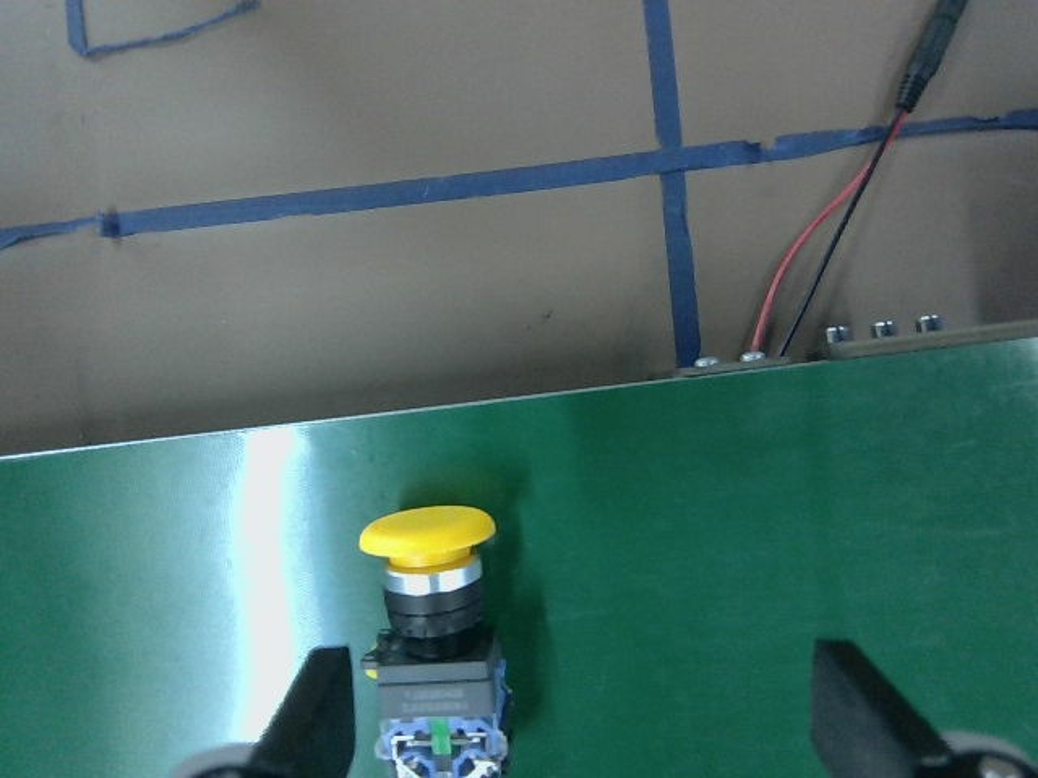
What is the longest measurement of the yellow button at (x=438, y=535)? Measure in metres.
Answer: The longest measurement of the yellow button at (x=438, y=535) is around 0.041 metres.
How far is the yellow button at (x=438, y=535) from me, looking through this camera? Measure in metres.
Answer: Measured from the camera, the yellow button at (x=438, y=535) is 0.223 metres away.
